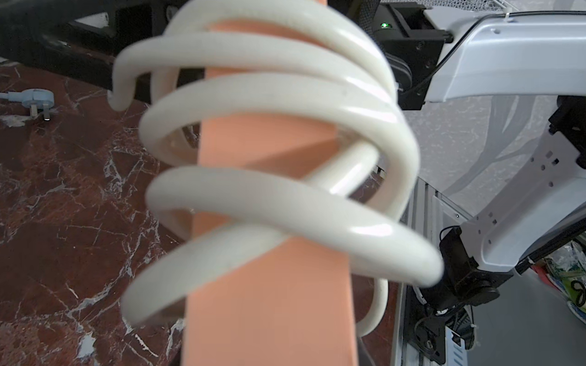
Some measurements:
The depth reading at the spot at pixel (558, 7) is five hundred forty-seven millimetres.
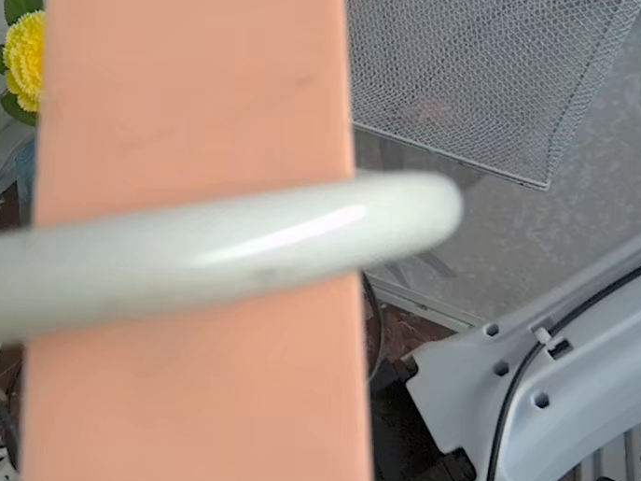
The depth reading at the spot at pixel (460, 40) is six hundred seventy-one millimetres.
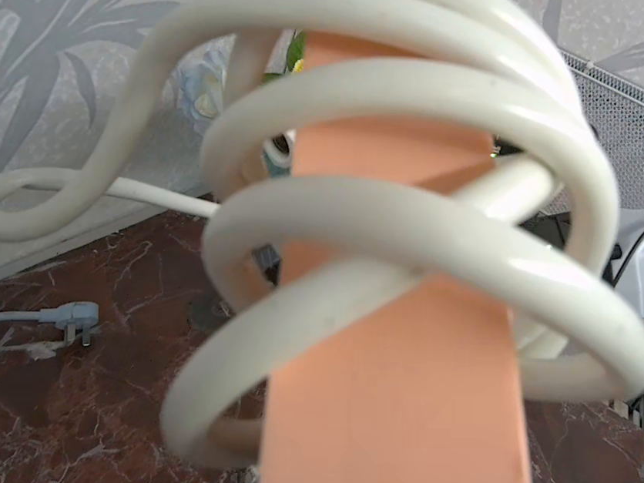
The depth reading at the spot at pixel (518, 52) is sixty-nine millimetres.
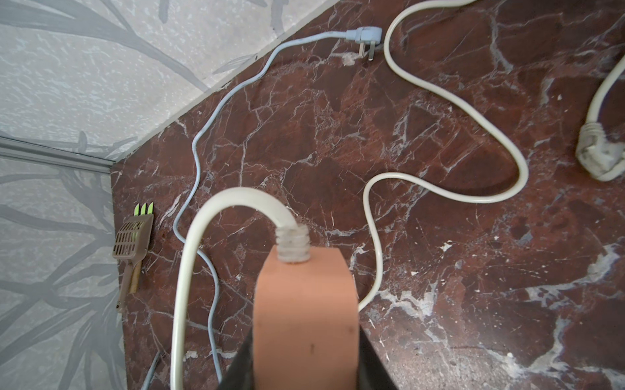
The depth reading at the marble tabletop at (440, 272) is two hundred eighty-five millimetres.
